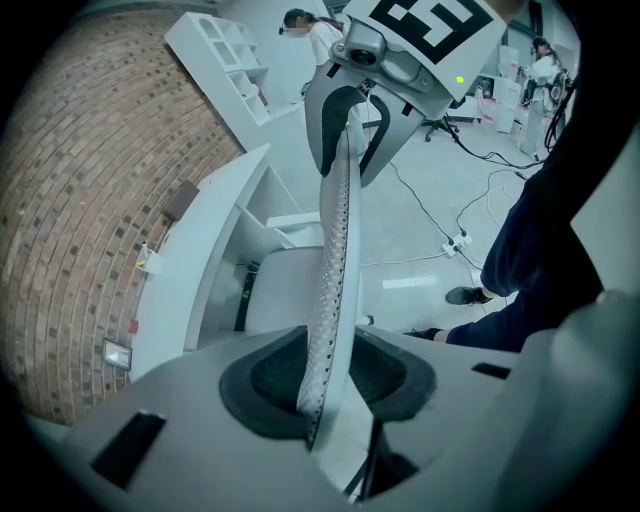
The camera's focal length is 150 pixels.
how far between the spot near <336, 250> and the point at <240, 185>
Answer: 53.0 centimetres
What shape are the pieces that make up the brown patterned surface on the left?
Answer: Small rectangles
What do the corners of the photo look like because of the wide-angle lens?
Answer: The corners are black, as the round fisheye view doesn't fill the frame.
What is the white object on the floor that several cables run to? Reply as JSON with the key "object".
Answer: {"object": "power strip"}
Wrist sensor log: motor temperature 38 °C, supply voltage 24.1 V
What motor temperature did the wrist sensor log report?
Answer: 38 °C
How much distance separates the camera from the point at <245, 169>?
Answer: 53.6 centimetres
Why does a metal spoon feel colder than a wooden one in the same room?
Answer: Metal conducts heat away from your hand faster than wood does.
